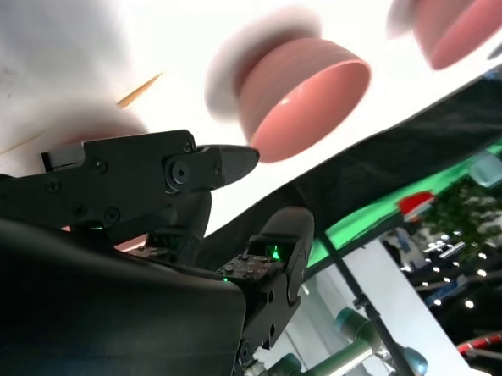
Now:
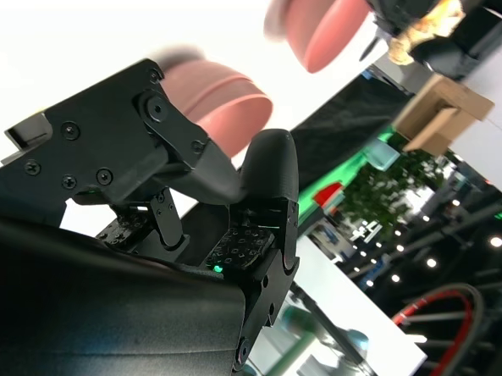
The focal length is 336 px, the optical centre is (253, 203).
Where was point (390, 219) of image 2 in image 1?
[477, 239]
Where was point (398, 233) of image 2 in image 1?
[483, 256]
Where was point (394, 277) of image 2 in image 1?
[467, 302]
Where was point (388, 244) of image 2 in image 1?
[468, 265]
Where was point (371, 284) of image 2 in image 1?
[438, 303]
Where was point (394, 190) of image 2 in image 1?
[489, 209]
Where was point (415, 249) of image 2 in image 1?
[500, 277]
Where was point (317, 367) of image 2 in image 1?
out of view
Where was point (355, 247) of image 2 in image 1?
[428, 260]
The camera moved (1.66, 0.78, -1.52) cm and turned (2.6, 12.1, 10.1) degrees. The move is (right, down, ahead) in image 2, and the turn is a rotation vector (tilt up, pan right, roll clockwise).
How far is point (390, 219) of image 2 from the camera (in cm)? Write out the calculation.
In image 1: (477, 239)
Lens distortion: small
Corrected for the turn = (477, 239) rotated by (-2.6, -12.1, -10.1) degrees = (390, 220)
Disparity in y = 220 - 219 = 1 px, too small to triangulate
Depth by eye ≈ 334.3 cm
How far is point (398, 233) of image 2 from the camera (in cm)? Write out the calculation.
In image 1: (483, 256)
Lens distortion: small
Corrected for the turn = (483, 256) rotated by (-2.6, -12.1, -10.1) degrees = (398, 234)
Disparity in y = 234 - 233 = 1 px, too small to triangulate
Depth by eye ≈ 500.9 cm
